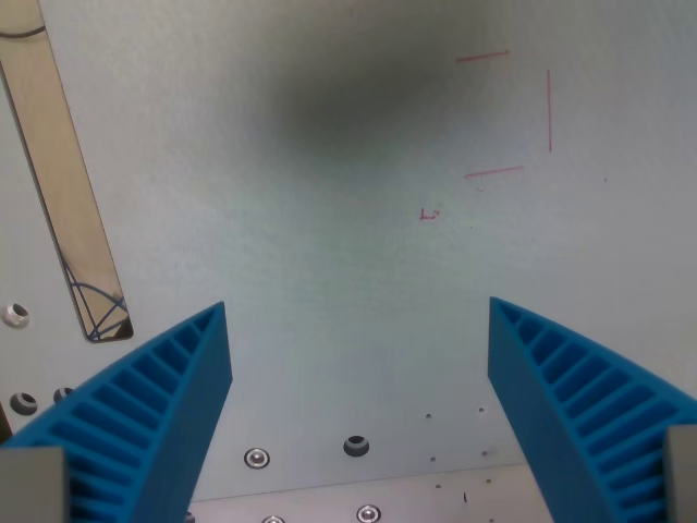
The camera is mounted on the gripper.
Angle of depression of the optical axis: 67°
